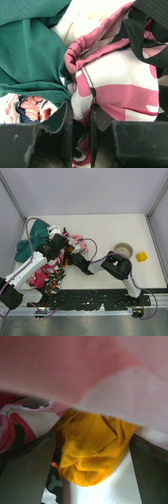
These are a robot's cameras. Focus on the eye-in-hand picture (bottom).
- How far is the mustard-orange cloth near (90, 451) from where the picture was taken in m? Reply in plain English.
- The mustard-orange cloth near (90, 451) has a depth from the camera of 0.152 m.
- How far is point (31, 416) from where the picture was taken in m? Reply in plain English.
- Point (31, 416) has a depth from the camera of 0.131 m.
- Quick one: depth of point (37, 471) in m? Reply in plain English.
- Point (37, 471) appears at a camera distance of 0.108 m.
